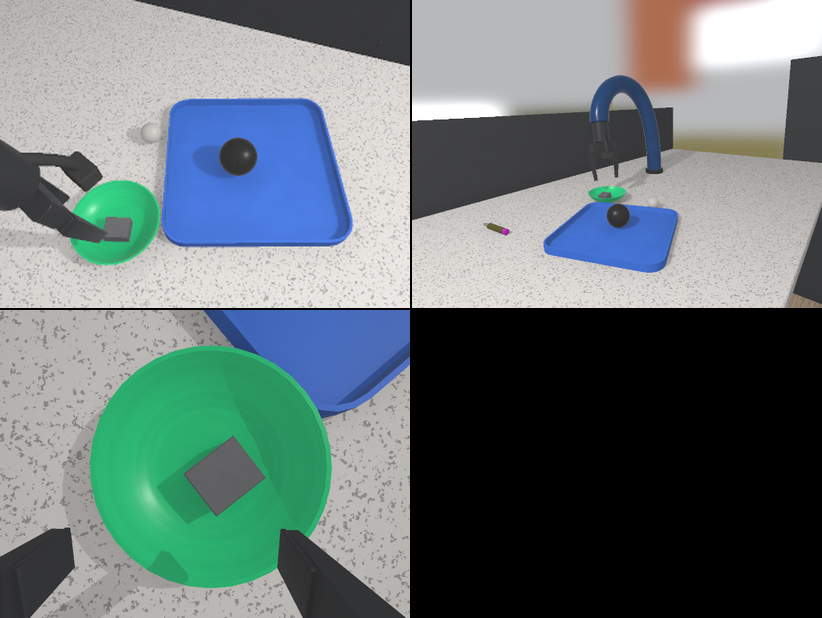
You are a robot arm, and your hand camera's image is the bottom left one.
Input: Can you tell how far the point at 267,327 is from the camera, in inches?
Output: 6.1 in
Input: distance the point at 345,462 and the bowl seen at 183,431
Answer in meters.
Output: 0.122 m
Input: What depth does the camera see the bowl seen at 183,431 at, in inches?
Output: 6.0 in
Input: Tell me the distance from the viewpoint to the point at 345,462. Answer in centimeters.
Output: 15.9 cm
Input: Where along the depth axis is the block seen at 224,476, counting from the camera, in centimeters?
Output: 13.0 cm
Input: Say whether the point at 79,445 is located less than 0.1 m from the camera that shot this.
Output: No
